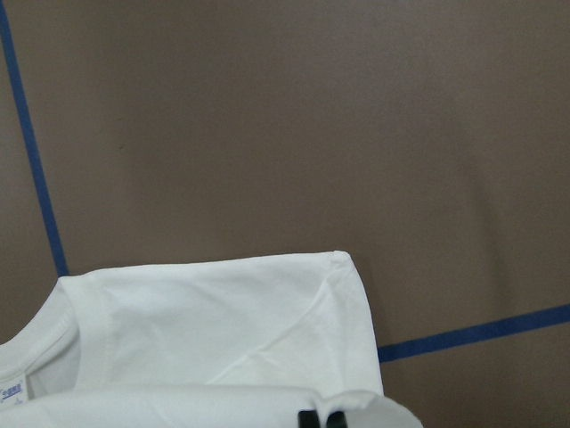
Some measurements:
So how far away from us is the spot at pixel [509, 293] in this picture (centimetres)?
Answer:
Looks like 24.6 centimetres.
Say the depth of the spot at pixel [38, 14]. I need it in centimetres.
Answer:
The camera is 32.2 centimetres from the spot at pixel [38, 14].
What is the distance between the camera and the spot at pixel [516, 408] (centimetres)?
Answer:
Around 24.4 centimetres.
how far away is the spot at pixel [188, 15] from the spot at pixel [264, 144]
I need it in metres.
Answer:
About 0.111 metres, straight-line.
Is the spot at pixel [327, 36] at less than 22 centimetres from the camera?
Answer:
no
